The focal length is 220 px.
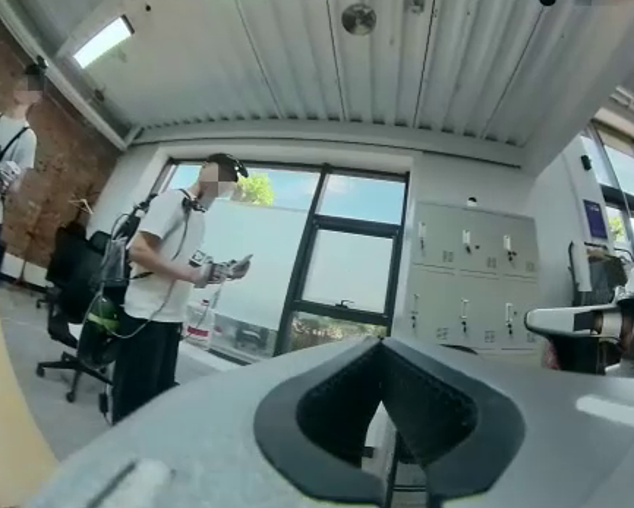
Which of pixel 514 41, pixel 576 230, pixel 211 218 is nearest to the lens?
pixel 514 41

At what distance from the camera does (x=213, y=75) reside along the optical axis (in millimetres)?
1828

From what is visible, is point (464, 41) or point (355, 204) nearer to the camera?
point (464, 41)

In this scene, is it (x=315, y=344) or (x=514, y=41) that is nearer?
(x=514, y=41)

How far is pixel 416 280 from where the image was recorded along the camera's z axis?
115.1cm

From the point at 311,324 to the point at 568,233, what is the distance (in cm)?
263.4

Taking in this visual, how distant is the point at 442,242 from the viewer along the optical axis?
116.6 centimetres

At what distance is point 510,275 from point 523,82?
1569 millimetres

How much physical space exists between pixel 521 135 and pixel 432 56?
123.1 centimetres

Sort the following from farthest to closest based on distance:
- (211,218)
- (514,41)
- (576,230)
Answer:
(211,218), (576,230), (514,41)

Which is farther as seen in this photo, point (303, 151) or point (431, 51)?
point (303, 151)

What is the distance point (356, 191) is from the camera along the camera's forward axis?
226.2 centimetres

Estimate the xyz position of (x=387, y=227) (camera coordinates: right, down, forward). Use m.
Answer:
(0.657, -0.247, 1.998)

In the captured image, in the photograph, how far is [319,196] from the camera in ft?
7.393

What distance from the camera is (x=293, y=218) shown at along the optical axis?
2.313 meters

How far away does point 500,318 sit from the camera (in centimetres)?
96.6

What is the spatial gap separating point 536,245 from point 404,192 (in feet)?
4.519

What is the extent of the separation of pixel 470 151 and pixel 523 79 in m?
0.825

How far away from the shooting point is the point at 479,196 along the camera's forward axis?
159.7 centimetres

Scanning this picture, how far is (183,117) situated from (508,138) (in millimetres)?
3960

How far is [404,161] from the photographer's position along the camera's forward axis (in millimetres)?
1946

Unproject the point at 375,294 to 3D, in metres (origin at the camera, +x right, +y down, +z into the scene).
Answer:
(0.507, 0.373, 1.909)

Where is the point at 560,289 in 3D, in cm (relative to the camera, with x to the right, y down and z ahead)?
(199.6, 37.9, 115.8)
